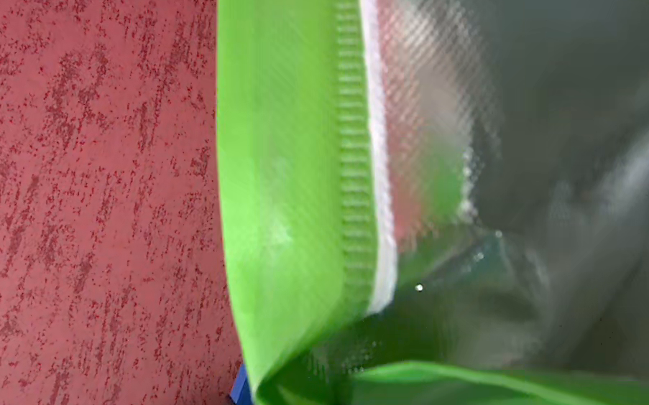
Query: Could you check which is nearer to the camera, point (208, 248) or point (339, 200)? Reply in plain English.
Result: Point (339, 200) is closer to the camera.
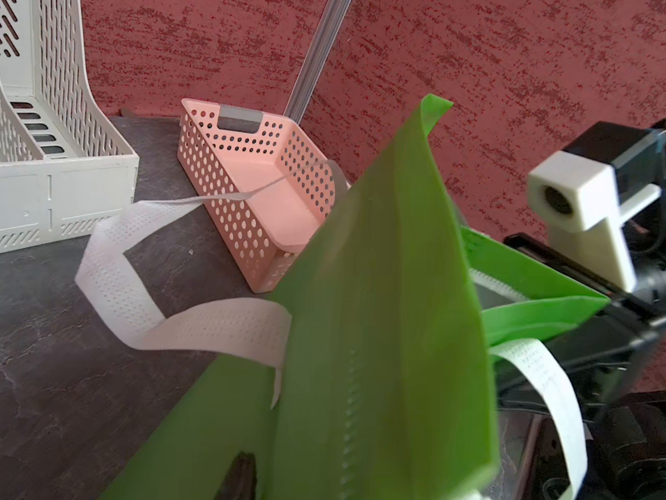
Query: Could you check which is nearer to the camera, point (0, 327) or point (198, 59)? Reply in plain English.
Result: Point (0, 327) is closer to the camera.
